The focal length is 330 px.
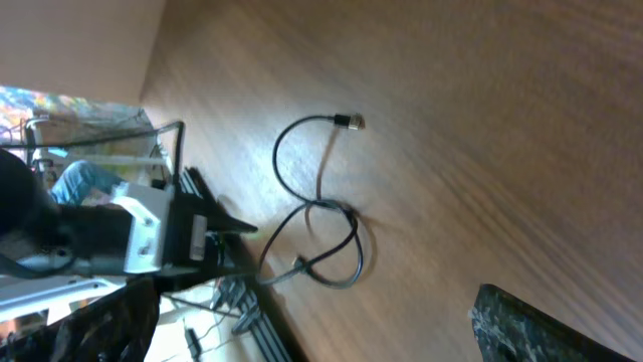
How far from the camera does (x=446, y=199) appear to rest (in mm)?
332

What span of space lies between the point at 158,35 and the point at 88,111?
181.2 cm

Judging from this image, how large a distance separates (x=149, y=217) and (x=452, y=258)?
10.92 inches

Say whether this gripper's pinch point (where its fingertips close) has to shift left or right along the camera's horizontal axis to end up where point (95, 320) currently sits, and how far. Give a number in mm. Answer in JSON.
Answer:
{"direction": "left", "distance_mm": 48}

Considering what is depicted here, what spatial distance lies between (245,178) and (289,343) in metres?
0.271

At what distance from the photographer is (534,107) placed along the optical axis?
0.280 m

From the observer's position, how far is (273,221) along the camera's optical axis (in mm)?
512

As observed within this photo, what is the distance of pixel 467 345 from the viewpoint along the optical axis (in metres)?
0.319

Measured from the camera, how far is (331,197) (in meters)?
0.434

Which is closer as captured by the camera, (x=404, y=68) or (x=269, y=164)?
(x=404, y=68)

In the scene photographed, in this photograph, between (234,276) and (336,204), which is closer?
(336,204)

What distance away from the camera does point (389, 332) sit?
37.7 centimetres

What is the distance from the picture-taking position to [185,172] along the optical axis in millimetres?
672

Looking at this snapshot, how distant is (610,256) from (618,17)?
0.182 m

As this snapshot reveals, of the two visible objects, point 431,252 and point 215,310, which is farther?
point 215,310

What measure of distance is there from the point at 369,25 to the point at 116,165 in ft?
7.812

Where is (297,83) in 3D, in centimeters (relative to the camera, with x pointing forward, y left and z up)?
(47.3, 3.0, 13.9)

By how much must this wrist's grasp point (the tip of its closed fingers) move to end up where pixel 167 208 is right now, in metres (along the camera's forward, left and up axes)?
(0.125, 0.102, 0.016)

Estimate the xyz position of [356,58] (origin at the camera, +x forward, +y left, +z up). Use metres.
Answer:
(0.404, -0.047, 0.151)

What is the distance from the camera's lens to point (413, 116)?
1.164ft

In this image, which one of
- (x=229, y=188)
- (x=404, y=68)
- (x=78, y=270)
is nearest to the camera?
(x=78, y=270)

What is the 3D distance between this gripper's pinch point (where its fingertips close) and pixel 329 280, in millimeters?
357

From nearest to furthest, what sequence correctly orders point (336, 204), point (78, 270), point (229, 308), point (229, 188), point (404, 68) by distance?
1. point (78, 270)
2. point (404, 68)
3. point (336, 204)
4. point (229, 308)
5. point (229, 188)

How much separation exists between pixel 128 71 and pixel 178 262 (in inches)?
29.90

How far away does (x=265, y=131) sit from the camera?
1.716 feet

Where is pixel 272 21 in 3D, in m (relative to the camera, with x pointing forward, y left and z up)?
(0.509, 0.072, 0.249)

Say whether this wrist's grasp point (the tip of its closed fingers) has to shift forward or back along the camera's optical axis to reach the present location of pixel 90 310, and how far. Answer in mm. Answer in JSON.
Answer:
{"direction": "back", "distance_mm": 24}
